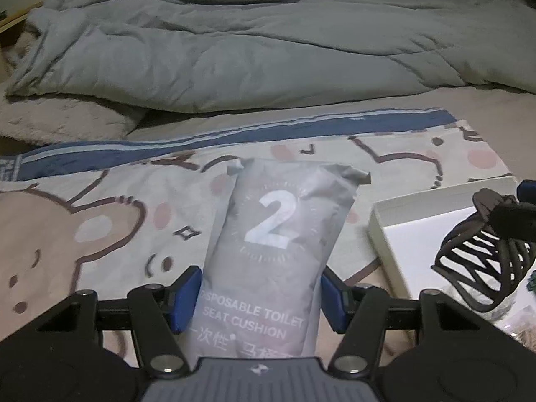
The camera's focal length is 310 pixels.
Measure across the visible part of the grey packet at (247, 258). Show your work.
Actual size ≈ 5.3 cm
Edges: (208, 247), (320, 280)
Size in pixels = sqrt((320 - 208)^2 + (280 - 247)^2) = 117 px
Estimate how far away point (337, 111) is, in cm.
61.9
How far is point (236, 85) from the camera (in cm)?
60.6
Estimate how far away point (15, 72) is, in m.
0.425
